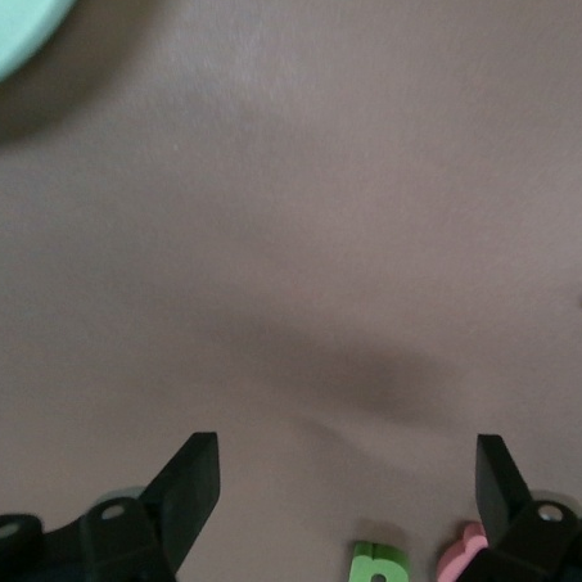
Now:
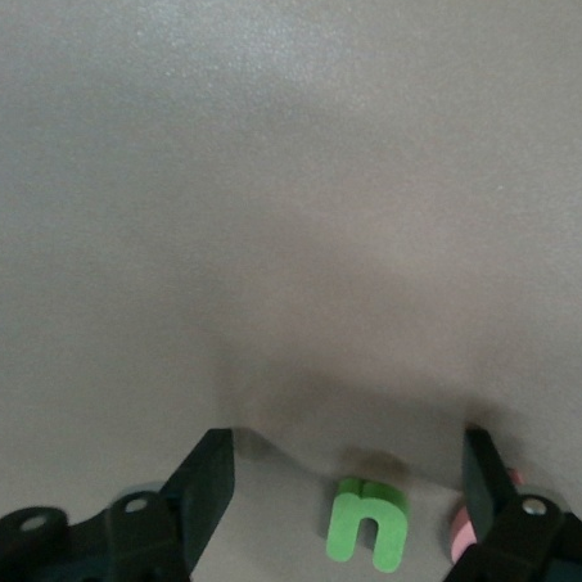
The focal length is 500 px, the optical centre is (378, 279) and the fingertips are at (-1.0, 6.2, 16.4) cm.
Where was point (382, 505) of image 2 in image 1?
[389, 564]
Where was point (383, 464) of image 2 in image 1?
[389, 531]
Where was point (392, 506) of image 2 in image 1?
[396, 565]
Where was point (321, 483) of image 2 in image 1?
[342, 546]
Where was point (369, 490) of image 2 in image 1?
[379, 551]
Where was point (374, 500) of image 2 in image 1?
[383, 560]
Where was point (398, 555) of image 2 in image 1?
out of view
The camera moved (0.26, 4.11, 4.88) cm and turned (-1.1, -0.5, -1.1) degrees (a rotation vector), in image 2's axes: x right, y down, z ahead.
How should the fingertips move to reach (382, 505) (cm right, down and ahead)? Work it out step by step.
Match in image 1: (389, 564)
Lens distortion: small
Corrected for the turn = (389, 564) rotated by (1.1, 0.5, 1.1) degrees = (388, 552)
Disparity in y = 552 − 505 = 47 px
Pixels from centre = 552 − 279 = 273 px
Depth = (focal length × move down − pixels from centre × move ahead) / disparity = (500 × 4.11 − 273 × 4.88) / 47 = (2055 − 1332.24) / 47 = 722.76 / 47 = 15.4 cm
Right of the camera = (x − centre x) × depth / focal length = (382 − 378) × 15.4 / 500 = 0.1 cm
Down from the camera = (y − centre y) × depth / focal length = (505 − 279) × 15.4 / 500 = 7.0 cm
From the fingertips = (right, down, depth) − fingertips = (0.1, 7.0, 15.4) − (-1.0, 6.2, 16.4) = (1.1, 0.8, -1.0) cm
Would the fingertips close on that exact spot? yes
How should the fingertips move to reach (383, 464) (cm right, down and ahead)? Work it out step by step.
Match in image 1: (389, 531)
Lens distortion: small
Corrected for the turn = (389, 531) rotated by (1.1, 0.5, 1.1) degrees = (389, 519)
Disparity in y = 519 − 464 = 55 px
Pixels from centre = 519 − 279 = 240 px
Depth = (focal length × move down − pixels from centre × move ahead) / disparity = (500 × 4.11 − 240 × 4.88) / 55 = (2055 − 1171.2) / 55 = 883.8 / 55 = 16.1 cm
Right of the camera = (x − centre x) × depth / focal length = (383 − 378) × 16.1 / 500 = 0.2 cm
Down from the camera = (y − centre y) × depth / focal length = (464 − 279) × 16.1 / 500 = 6.0 cm
From the fingertips = (right, down, depth) − fingertips = (0.2, 6.0, 16.1) − (-1.0, 6.2, 16.4) = (1.2, -0.2, -0.3) cm
Would the fingertips close on that exact spot? yes
